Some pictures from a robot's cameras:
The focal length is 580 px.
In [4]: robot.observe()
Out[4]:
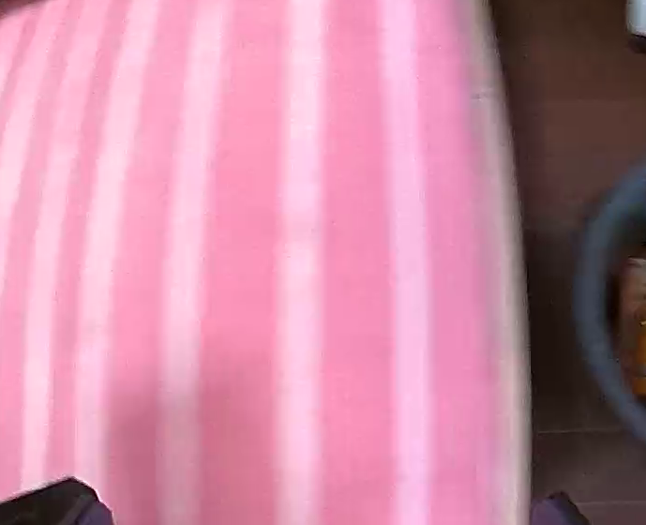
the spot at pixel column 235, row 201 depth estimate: 31.9cm
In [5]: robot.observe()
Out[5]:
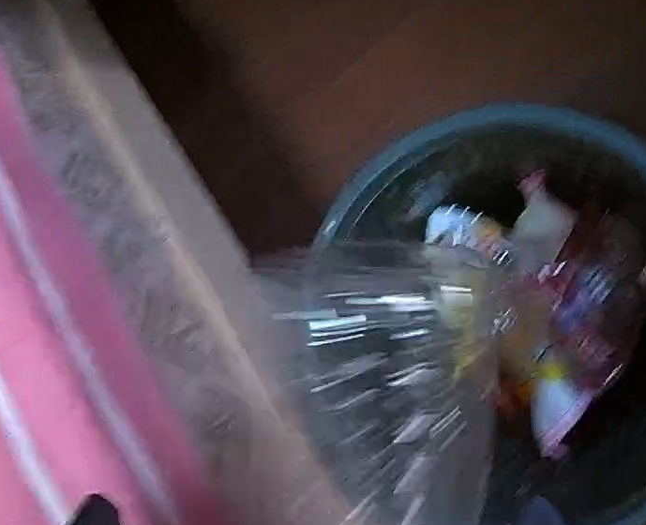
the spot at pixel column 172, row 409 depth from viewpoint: 36.9cm
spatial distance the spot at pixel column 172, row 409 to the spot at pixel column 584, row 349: 30.1cm
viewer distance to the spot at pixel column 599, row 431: 41.5cm
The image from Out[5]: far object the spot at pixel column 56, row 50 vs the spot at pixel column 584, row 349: the spot at pixel column 56, row 50
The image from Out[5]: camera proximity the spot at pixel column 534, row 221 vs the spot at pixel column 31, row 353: the spot at pixel column 31, row 353
